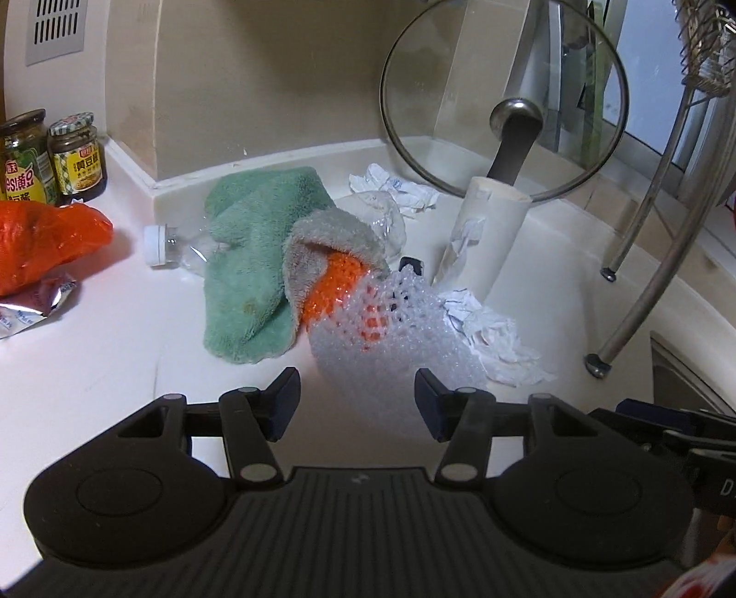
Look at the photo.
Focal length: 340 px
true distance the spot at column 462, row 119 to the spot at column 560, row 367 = 43.2 cm.
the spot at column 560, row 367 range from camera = 25.0 cm.
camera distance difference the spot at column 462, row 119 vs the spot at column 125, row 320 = 30.2 cm.
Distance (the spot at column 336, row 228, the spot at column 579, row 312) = 28.8 cm.
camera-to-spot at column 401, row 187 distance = 39.5 cm.
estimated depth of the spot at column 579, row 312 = 32.1 cm.
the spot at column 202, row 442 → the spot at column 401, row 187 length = 34.2 cm.
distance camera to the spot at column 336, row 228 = 21.3 cm.
